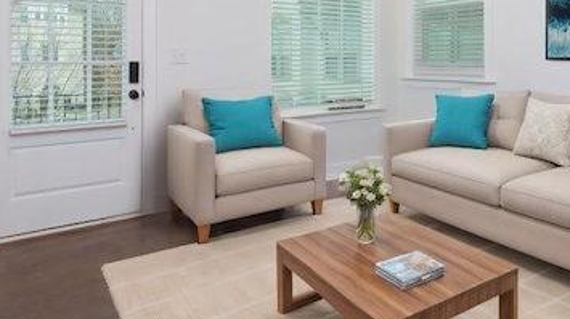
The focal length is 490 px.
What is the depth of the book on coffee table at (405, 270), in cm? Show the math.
Edge pixels: (384, 279), (441, 262)
True size ≈ 22.6 cm
Apparent size = √((441 − 384)² + (279 − 262)²) = 59 px
Distance = focal length × true size ÷ apparent size = 490 × 22.6 ÷ 59 = 187.7 cm
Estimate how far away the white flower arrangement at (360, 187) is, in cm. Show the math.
Edge pixels: (338, 185), (389, 185)
True size ≈ 22.1 cm
Apparent size = 389 − 338 = 51 px
Distance = focal length × true size ÷ apparent size = 490 × 22.1 ÷ 51 = 212.3 cm
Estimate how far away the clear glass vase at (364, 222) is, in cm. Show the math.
Edge pixels: (366, 204), (365, 244)
True size ≈ 17.7 cm
Apparent size = √((366 − 365)² + (244 − 204)²) = 40 px
Distance = focal length × true size ÷ apparent size = 490 × 17.7 ÷ 40 = 216.8 cm
